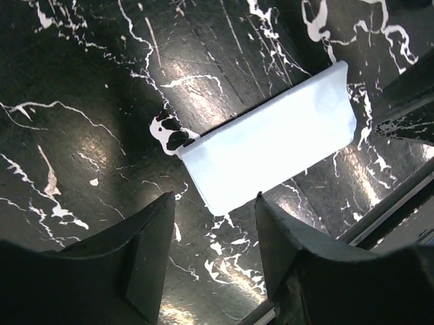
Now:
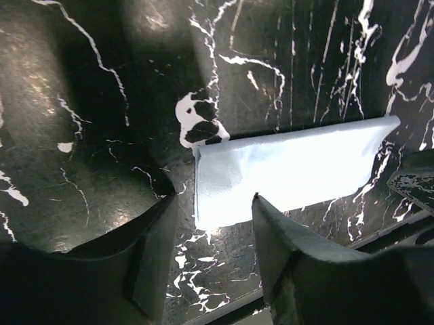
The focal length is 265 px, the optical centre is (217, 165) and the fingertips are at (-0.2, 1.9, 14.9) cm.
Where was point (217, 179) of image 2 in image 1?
[207, 171]
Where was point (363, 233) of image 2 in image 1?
[398, 177]
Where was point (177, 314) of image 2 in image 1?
[242, 300]
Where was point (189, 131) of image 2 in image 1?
[167, 142]
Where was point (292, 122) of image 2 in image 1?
[245, 105]
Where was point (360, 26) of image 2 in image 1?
[256, 16]
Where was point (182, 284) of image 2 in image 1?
[230, 270]
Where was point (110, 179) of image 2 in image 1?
[131, 195]
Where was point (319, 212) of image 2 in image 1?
[327, 170]
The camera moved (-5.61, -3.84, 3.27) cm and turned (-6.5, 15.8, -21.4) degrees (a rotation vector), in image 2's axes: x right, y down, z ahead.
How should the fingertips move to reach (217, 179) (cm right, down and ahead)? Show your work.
Same point in image 1: (207, 171)
Lens distortion: small
Without the rotation = (207, 171) rotated by (6.5, -15.8, 21.4) degrees = (137, 123)
Disparity in x = 137 - 217 = -80 px
Pixels from centre = 137 - 217 = -80 px
Depth = (focal length · move right - pixels from centre · move ahead) / disparity = (265 · (-5.61) - (-80) · 3.27) / (-80) = (-1486.65 - (-261.6)) / (-80) = -1225.05 / (-80) = 15.3 cm
Right of the camera = (x - centre x) · depth / focal length = (217 - 217) · 15.3 / 265 = 0.0 cm
Down from the camera = (y - centre y) · depth / focal length = (179 - 165) · 15.3 / 265 = 0.8 cm
From the fingertips = (right, down, depth) - fingertips = (0.0, 0.8, 15.3) - (-0.2, 1.9, 14.9) = (0.2, -1.1, 0.4) cm
Would closing now pinch that exact spot? maybe
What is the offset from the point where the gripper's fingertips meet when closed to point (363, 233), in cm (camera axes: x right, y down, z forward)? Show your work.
Same point in image 1: (398, 177)
Lens distortion: small
Without the rotation = (398, 177) rotated by (6.5, -15.8, 21.4) degrees = (297, 192)
Disparity in x = 297 - 363 = -66 px
Pixels from centre = 297 - 217 = 80 px
Depth = (focal length · move right - pixels from centre · move ahead) / disparity = (265 · (-5.61) - 80 · 3.27) / (-66) = (-1486.65 - 261.6) / (-66) = -1748.25 / (-66) = 26.5 cm
Right of the camera = (x - centre x) · depth / focal length = (363 - 217) · 26.5 / 265 = 14.6 cm
Down from the camera = (y - centre y) · depth / focal length = (233 - 165) · 26.5 / 265 = 6.8 cm
From the fingertips = (right, down, depth) - fingertips = (14.6, 6.8, 26.5) - (-0.2, 1.9, 14.9) = (14.8, 4.9, 11.6) cm
Would closing now pinch that exact spot? no
